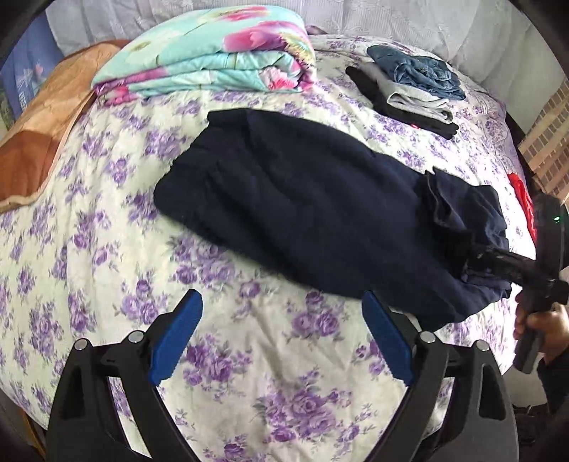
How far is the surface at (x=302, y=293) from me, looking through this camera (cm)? 18.9
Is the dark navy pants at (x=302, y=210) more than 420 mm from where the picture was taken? no
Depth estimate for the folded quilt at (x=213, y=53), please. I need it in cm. 26.3
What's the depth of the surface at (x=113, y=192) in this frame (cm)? 19.8
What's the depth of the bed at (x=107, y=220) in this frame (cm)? 17.8
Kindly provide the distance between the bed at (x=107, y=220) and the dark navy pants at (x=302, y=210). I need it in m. 0.208
